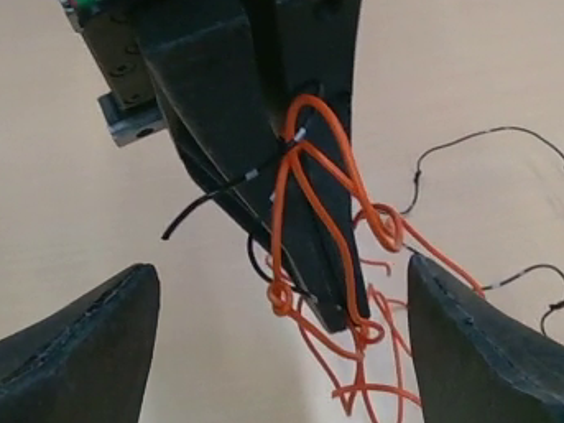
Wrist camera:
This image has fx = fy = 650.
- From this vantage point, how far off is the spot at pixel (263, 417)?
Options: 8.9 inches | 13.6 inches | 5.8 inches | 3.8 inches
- 13.6 inches
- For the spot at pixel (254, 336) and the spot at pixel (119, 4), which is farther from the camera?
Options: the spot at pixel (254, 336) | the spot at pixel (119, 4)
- the spot at pixel (254, 336)
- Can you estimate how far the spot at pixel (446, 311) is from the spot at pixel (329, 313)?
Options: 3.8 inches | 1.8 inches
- 3.8 inches
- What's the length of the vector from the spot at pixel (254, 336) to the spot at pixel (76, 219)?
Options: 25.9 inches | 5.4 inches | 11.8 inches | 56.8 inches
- 5.4 inches
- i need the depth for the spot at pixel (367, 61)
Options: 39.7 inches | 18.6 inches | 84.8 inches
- 18.6 inches
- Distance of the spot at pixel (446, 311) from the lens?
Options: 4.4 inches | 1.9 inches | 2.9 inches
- 4.4 inches
